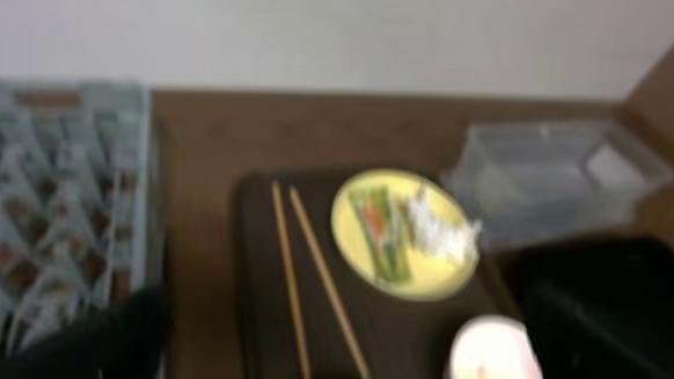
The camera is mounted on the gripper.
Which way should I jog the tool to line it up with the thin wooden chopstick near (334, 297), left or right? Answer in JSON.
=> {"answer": "left"}
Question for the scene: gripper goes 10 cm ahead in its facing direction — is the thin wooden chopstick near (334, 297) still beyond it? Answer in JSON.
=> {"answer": true}
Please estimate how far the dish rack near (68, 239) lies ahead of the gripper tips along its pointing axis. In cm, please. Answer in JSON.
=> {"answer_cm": 22.7}
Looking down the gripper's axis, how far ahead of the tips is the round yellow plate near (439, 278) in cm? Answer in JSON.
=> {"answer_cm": 27.3}
